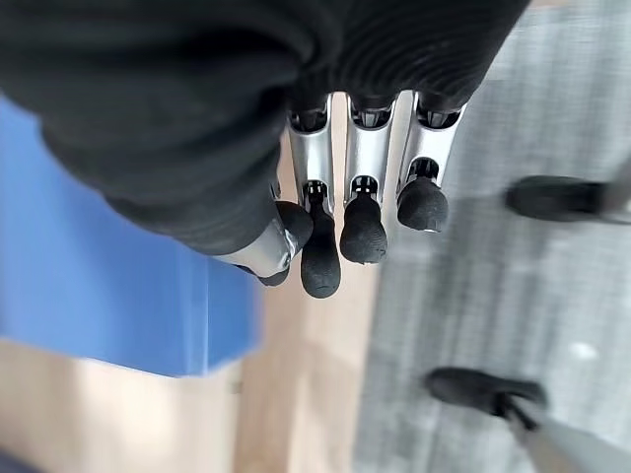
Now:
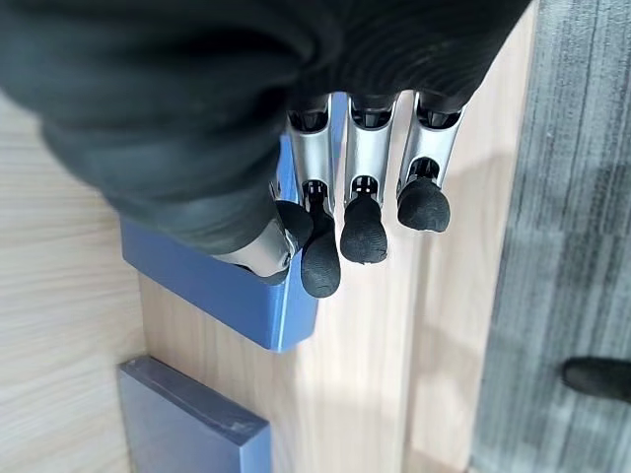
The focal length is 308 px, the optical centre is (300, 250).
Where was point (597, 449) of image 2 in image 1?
[458, 457]
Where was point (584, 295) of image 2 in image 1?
[444, 311]
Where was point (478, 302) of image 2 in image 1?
[357, 316]
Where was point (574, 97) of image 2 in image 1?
hidden
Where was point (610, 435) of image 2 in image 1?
[469, 442]
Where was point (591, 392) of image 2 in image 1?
[451, 402]
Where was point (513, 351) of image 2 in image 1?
[387, 364]
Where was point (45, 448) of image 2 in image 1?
out of view
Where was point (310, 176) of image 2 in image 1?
moved
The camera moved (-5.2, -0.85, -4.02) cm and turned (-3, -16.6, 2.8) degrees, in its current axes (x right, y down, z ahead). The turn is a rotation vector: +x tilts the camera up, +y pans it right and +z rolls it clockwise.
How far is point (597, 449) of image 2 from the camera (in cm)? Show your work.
Same point in image 1: (458, 457)
Lens distortion: too large to triangulate
Depth: about 51.1 cm
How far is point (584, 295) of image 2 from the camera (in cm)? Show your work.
Same point in image 1: (444, 311)
Lens distortion: small
With the camera's turn undone = (444, 311) rotated by (3, 16.6, -2.8) degrees = (575, 294)
Disparity in x = 575 - 584 = -9 px, too small to triangulate
Depth: about 49.8 cm
